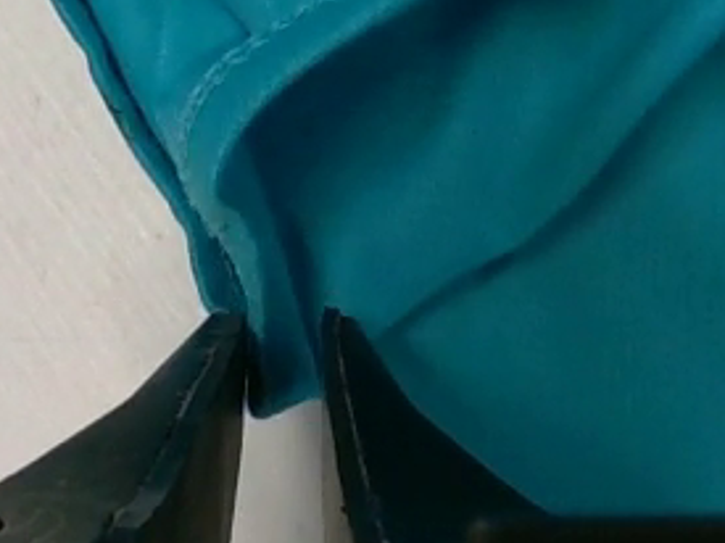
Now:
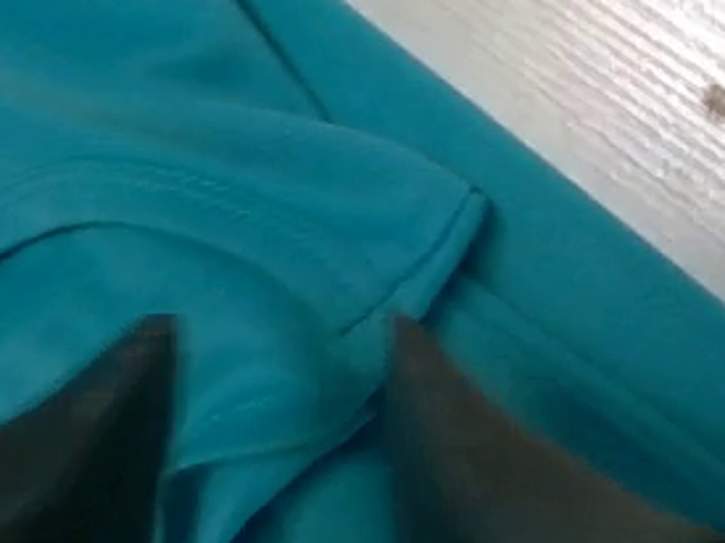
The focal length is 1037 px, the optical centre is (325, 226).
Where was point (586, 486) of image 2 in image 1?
on the gripper
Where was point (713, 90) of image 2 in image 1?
out of view
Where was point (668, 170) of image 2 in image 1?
out of view
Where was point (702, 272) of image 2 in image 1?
out of view
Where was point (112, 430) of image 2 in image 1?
on the gripper
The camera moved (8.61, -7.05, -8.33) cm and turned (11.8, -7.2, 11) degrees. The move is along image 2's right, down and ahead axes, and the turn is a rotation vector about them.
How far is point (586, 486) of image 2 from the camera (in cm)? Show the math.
Same point in image 1: it moves with the camera, so can't triangulate
Depth by eye ≈ 8.6 cm
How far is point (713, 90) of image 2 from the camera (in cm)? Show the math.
Same point in image 1: out of view, so can't triangulate
Depth by eye ≈ 19.9 cm
